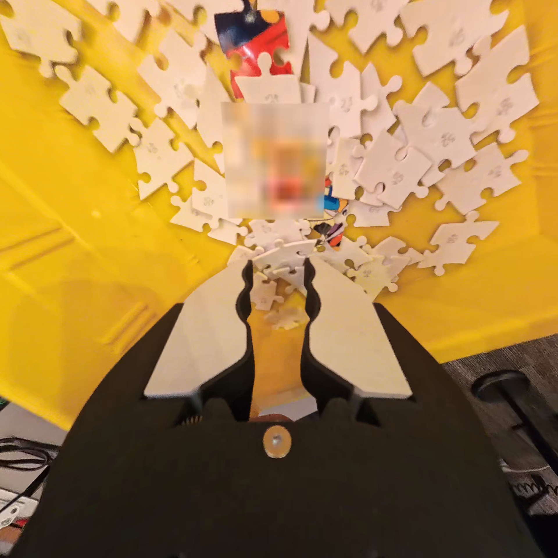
What is the direct line distance between the point at x=192, y=290 and the point at x=528, y=286 in cm? Answer: 18 cm
What distance separates the point at x=101, y=167 from the camera in cm? Answer: 12 cm
The point at x=528, y=286 or the point at x=9, y=473: which one is farther away from the camera? Answer: The point at x=9, y=473
Which object lies further away from the lens, the point at x=264, y=40 or the point at x=192, y=290? Answer: The point at x=192, y=290
Estimate depth: the point at x=48, y=7. (Unit: cm) Answer: 10 cm
Report the depth value at the point at x=536, y=270. (Unit: cm) Answer: 12 cm
